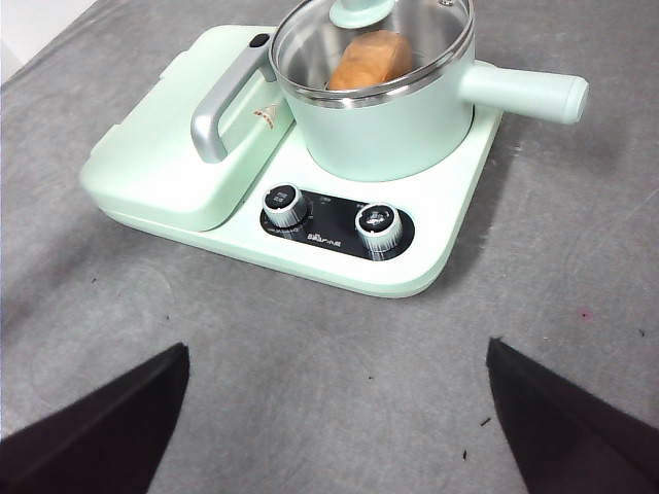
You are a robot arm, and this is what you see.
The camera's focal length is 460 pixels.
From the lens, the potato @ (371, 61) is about 34 cm away.
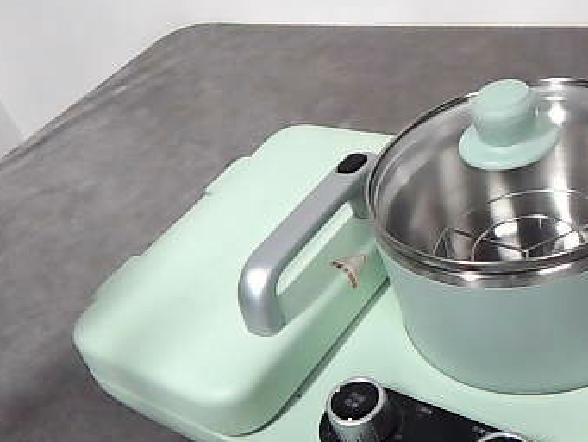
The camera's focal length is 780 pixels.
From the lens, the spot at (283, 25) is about 104 cm away.
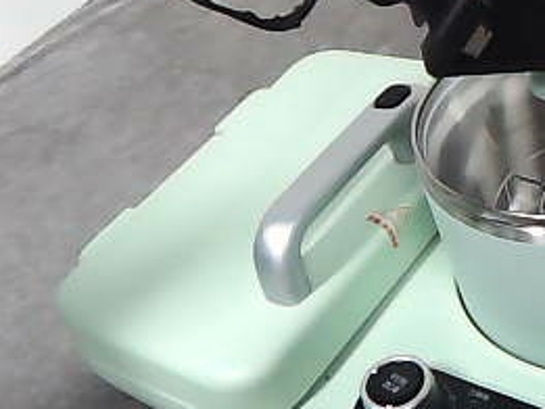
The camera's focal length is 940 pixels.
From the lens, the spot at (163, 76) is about 87 cm away.
